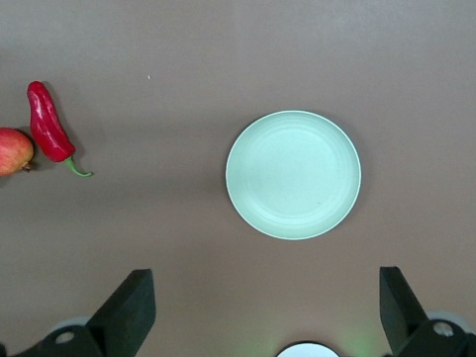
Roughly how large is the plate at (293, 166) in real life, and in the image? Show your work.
Physical size ≈ 22.6 cm
Opposite edges: (226, 175), (360, 175)
Apparent size = 360 − 226 = 134 px
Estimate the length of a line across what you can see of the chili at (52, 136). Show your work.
Physical size ≈ 14.7 cm
Opposite edges: (28, 90), (70, 169)
Apparent size = √((70 − 28)² + (169 − 90)²) = 89 px
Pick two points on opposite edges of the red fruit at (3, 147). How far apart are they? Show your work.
Physical size ≈ 7.7 cm
Opposite edges: (3, 128), (3, 175)
Apparent size = 175 − 128 = 47 px
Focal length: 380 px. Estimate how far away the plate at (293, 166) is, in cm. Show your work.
Distance = focal length × physical size ÷ apparent size = 380 × 22.6 ÷ 134 = 64.1 cm
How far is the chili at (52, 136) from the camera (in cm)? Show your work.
Distance = focal length × physical size ÷ apparent size = 380 × 14.7 ÷ 89 = 62.8 cm
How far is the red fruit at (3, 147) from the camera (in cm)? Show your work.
Distance = focal length × physical size ÷ apparent size = 380 × 7.7 ÷ 47 = 62.3 cm
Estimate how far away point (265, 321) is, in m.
0.73
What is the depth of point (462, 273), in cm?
69.9
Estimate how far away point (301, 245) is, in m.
0.69
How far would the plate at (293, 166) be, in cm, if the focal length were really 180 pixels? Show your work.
Distance = focal length × physical size ÷ apparent size = 180 × 22.6 ÷ 134 = 30.4 cm
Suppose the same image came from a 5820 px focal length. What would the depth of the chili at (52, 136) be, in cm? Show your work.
Distance = focal length × physical size ÷ apparent size = 5820 × 14.7 ÷ 89 = 961.3 cm
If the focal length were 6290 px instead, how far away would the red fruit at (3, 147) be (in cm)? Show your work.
Distance = focal length × physical size ÷ apparent size = 6290 × 7.7 ÷ 47 = 1030.5 cm
